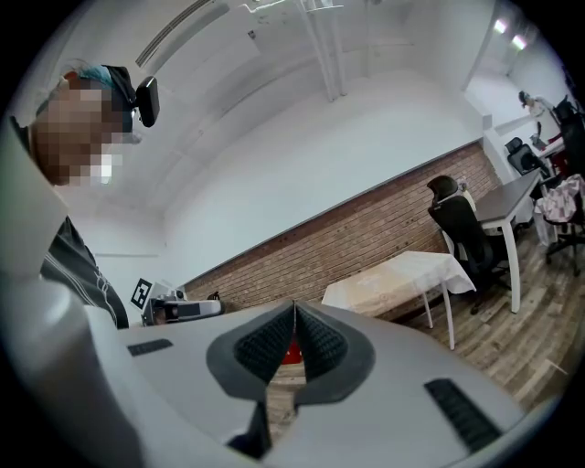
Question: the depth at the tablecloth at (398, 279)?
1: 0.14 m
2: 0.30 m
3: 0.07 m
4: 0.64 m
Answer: 4

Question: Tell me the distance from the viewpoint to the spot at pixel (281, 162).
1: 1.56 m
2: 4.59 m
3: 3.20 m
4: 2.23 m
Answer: 1

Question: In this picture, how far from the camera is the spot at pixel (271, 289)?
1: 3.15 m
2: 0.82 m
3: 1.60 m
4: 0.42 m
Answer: 3

